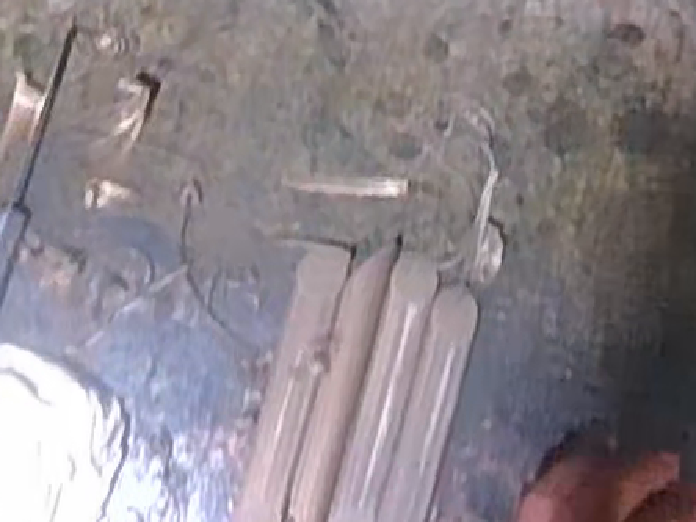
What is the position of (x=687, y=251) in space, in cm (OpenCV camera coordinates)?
(13.5, -0.4, 43.8)

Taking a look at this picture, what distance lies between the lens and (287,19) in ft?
1.428

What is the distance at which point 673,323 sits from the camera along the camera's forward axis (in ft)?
1.434

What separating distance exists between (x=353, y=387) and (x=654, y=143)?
154mm

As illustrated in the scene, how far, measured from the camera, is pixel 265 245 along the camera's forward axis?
1.406 ft

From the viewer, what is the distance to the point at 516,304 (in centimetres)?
43.1

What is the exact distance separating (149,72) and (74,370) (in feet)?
0.398

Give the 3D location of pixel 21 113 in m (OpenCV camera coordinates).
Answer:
(-0.129, -0.058, 0.429)

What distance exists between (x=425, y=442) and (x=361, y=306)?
2.29 inches

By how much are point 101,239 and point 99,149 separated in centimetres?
3.5

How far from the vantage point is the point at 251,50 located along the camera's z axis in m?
0.435

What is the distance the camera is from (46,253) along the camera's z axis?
0.422 meters

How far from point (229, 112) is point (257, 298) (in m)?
0.075

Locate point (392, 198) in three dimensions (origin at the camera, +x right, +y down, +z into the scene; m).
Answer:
(0.018, -0.025, 0.431)

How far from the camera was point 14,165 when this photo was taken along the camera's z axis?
42.6 cm

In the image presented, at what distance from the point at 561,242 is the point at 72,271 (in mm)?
193

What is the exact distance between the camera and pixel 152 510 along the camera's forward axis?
42.1 centimetres

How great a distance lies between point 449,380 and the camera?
42.1 centimetres
